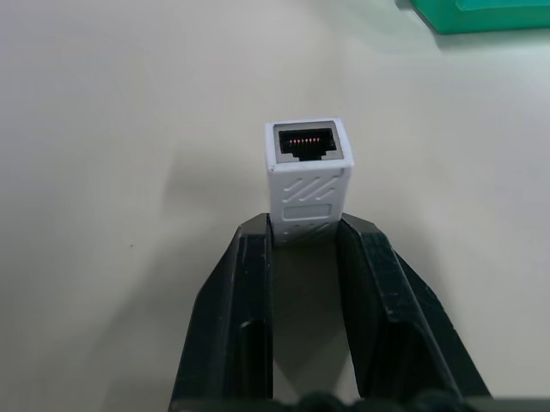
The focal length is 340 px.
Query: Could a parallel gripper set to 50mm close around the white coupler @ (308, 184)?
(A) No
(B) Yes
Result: B
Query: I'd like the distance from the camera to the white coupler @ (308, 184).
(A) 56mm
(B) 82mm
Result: B
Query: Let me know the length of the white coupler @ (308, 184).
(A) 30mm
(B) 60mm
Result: A
